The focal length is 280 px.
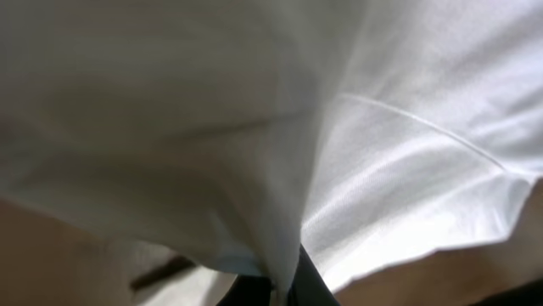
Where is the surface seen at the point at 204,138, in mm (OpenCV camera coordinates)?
(-18, -4, 73)

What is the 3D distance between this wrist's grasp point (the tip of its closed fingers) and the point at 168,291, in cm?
4.4

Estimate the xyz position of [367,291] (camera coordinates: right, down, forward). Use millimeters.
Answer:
(61, 90, 177)

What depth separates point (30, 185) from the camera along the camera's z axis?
2.57 inches

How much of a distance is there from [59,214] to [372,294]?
0.182 m

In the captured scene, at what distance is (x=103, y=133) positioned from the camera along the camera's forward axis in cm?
6.4

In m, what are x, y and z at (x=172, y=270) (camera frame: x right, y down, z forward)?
(-0.036, 0.042, 0.098)

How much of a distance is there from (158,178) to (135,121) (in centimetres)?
1.8

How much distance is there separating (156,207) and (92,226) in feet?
0.059

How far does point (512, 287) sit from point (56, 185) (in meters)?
0.414

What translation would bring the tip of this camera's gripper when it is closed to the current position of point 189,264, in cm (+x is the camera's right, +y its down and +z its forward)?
(-2.9, 0.6, 0.3)

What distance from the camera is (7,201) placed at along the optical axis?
66mm

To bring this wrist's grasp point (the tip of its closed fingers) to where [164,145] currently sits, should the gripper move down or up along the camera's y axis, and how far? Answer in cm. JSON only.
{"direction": "up", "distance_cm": 3.6}

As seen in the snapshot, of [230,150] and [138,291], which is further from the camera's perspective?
[138,291]

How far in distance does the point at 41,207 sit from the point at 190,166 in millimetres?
38

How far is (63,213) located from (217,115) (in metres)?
0.049

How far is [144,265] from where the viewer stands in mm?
93

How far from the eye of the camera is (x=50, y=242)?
0.076m

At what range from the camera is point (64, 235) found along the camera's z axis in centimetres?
7.6

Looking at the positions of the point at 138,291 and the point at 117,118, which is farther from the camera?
the point at 138,291

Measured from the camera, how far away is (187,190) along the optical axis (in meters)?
0.081

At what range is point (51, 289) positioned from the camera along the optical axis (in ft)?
0.287

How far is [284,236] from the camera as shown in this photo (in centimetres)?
10.6

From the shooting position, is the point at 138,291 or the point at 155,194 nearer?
the point at 155,194
